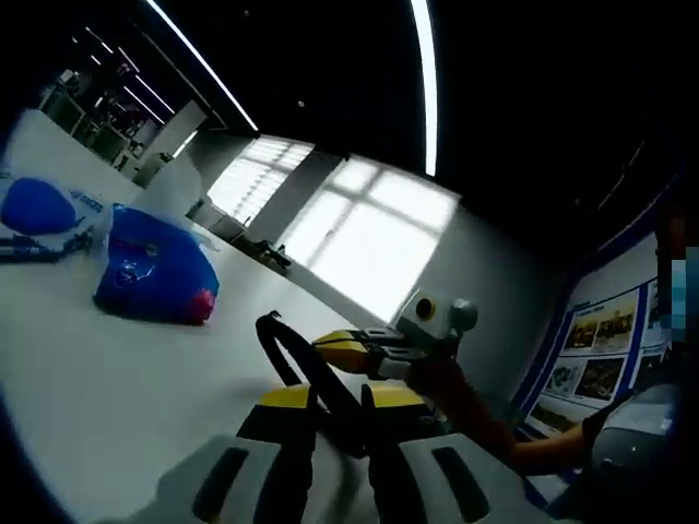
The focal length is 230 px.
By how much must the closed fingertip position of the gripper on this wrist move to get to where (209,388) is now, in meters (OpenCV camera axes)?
(-0.097, 0.032, 0.006)

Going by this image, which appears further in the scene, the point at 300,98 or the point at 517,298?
the point at 300,98

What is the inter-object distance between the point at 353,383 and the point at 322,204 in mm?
2784

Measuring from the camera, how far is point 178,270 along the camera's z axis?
0.555 ft

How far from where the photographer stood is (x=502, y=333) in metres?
1.88

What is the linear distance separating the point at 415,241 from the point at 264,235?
188.0 cm

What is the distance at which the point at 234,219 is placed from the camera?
2243mm

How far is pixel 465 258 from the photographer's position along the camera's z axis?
224.0 centimetres

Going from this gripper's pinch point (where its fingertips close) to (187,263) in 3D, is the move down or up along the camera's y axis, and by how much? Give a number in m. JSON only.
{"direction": "up", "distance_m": 0.061}

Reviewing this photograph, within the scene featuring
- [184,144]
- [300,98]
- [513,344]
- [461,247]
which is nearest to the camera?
[513,344]

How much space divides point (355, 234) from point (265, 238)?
1163 mm

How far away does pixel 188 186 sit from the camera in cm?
15.9

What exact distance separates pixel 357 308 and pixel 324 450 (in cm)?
220.9

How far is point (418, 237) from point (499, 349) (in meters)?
1.50

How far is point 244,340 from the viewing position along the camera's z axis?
255 millimetres

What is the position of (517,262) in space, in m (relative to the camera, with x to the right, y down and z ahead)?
(1.914, -0.135, 2.073)

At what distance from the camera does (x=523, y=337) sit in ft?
5.91

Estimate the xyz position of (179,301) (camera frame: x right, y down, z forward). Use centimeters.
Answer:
(-15.3, 2.5, 17.1)

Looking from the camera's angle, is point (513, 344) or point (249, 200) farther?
point (249, 200)

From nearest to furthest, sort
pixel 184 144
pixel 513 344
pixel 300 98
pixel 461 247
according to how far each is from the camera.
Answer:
pixel 513 344, pixel 461 247, pixel 300 98, pixel 184 144

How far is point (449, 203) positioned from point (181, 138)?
17.765 ft

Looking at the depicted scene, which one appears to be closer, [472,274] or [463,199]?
[472,274]

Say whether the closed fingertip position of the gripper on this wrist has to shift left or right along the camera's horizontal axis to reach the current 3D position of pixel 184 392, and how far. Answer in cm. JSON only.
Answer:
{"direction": "left", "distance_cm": 10.1}

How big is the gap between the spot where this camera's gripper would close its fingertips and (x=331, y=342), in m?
0.10

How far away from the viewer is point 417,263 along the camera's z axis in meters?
2.35

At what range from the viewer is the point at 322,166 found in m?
3.09

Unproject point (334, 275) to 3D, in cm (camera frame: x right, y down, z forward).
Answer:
(-12.9, 1.2, 252.1)
